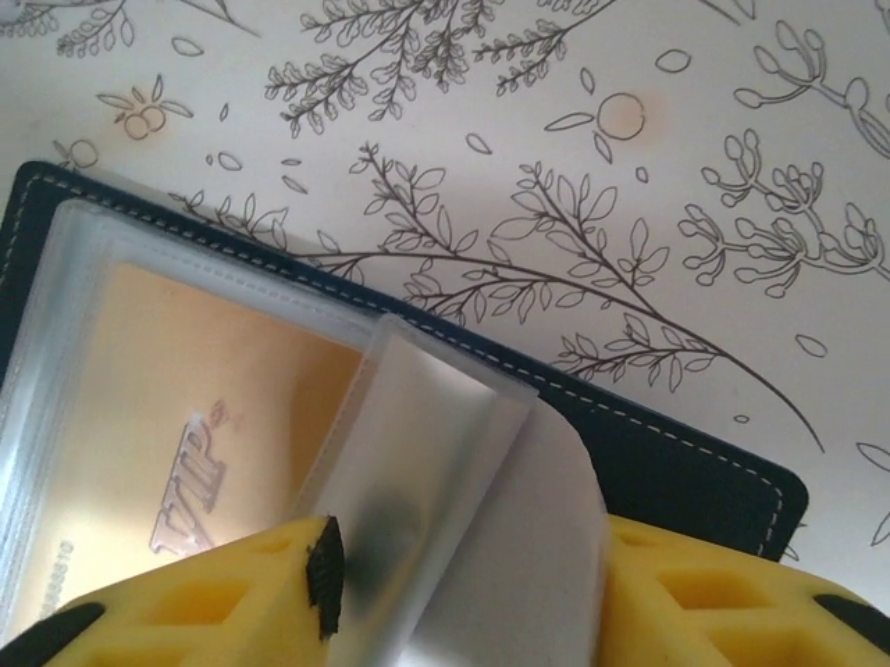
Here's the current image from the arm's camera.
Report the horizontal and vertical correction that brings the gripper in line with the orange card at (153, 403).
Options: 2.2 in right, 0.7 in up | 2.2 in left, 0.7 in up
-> 2.2 in left, 0.7 in up
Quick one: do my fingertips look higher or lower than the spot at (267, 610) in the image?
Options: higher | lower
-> higher
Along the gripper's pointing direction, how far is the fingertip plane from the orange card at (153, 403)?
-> 0.6 in
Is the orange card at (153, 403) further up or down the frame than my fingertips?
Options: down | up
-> up
